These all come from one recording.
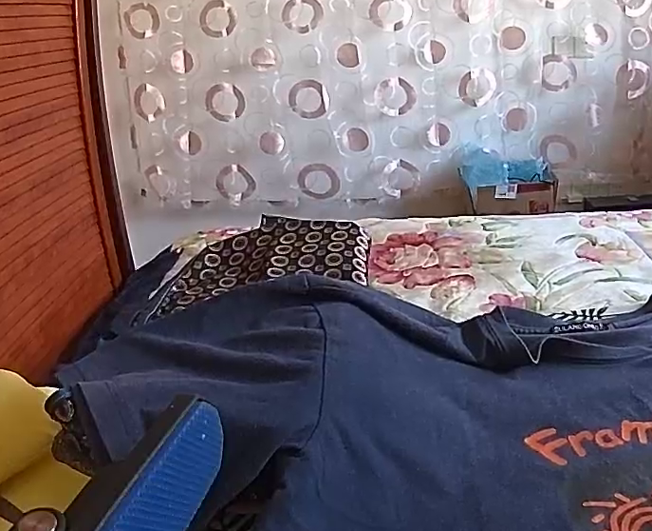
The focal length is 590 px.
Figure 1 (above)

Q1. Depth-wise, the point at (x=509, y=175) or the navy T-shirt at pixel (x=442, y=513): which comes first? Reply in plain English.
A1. Between the point at (x=509, y=175) and the navy T-shirt at pixel (x=442, y=513), the one closer to the camera is the navy T-shirt at pixel (x=442, y=513).

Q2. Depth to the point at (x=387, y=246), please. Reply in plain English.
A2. By my estimate, the point at (x=387, y=246) is 1.43 m from the camera.

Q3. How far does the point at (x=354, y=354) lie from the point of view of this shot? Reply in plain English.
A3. From where the picture was taken, the point at (x=354, y=354) is about 0.39 m away.

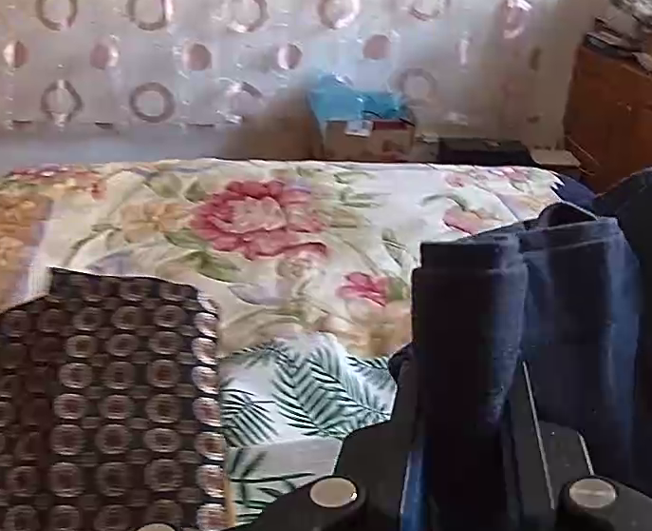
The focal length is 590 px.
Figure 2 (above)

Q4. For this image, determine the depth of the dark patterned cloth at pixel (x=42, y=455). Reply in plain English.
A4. In camera coordinates, the dark patterned cloth at pixel (x=42, y=455) has a depth of 0.23 m.

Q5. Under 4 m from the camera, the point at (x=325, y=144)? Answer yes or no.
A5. yes

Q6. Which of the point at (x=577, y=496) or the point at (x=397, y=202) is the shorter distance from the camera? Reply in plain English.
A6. When the point at (x=577, y=496) and the point at (x=397, y=202) are compared by distance to the camera, the closer is the point at (x=577, y=496).

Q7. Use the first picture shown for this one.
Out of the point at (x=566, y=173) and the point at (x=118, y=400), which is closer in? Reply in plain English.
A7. Of the point at (x=566, y=173) and the point at (x=118, y=400), the camera is closer to the point at (x=118, y=400).

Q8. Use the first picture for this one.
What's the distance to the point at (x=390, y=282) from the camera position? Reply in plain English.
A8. The point at (x=390, y=282) is at a depth of 1.25 m.

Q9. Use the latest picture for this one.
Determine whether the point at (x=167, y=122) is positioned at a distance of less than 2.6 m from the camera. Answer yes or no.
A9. yes

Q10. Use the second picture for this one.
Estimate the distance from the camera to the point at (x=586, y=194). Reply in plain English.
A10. Along the camera's viewing axis, the point at (x=586, y=194) is 1.37 m out.

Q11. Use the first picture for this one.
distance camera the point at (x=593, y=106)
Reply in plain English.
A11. The depth of the point at (x=593, y=106) is 2.00 m.

